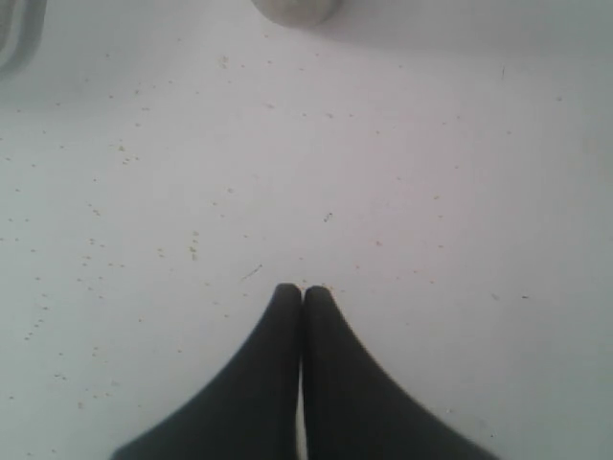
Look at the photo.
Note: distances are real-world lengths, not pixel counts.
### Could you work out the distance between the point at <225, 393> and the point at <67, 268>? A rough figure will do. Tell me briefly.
Somewhere around 29 cm.

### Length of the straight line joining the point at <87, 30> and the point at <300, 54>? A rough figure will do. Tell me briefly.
I'd say 15 cm.

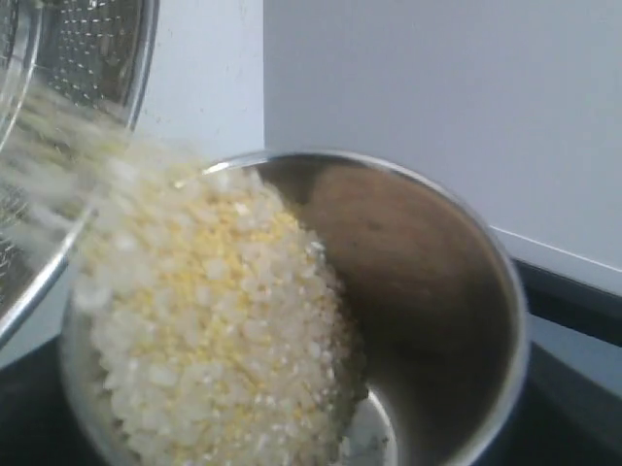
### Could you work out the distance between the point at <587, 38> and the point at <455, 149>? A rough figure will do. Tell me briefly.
Somewhere around 22 cm.

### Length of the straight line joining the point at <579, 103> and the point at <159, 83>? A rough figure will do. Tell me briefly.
I'd say 61 cm.

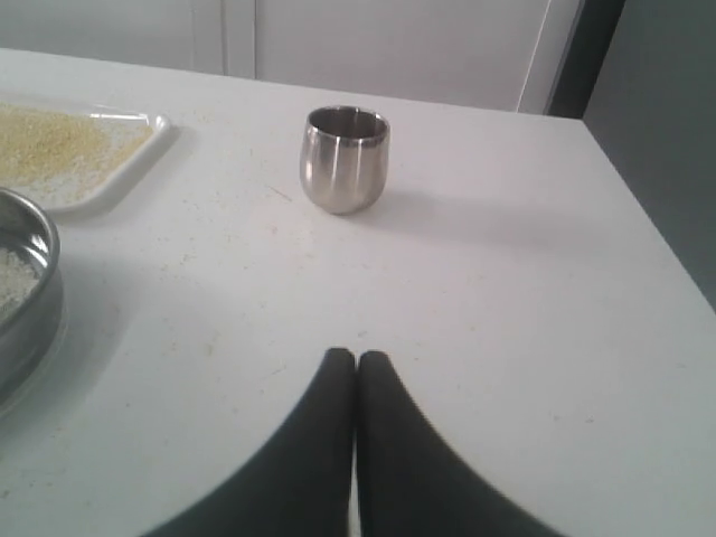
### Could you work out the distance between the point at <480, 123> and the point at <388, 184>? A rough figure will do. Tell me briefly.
Somewhere around 21 cm.

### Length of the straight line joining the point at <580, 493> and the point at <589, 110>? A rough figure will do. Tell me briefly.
I'd say 91 cm.

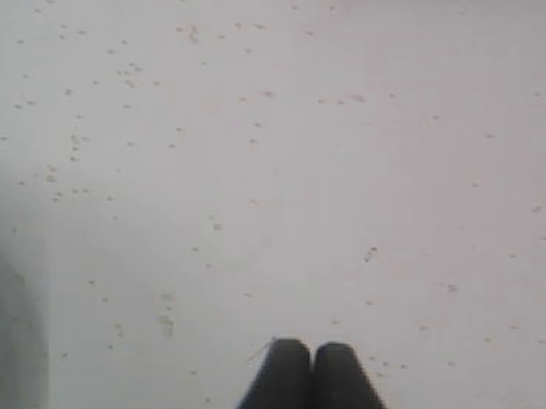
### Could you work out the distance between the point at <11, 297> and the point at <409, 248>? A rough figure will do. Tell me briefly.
Somewhere around 18 cm.

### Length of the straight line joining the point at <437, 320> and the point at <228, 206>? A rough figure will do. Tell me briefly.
I'd say 11 cm.

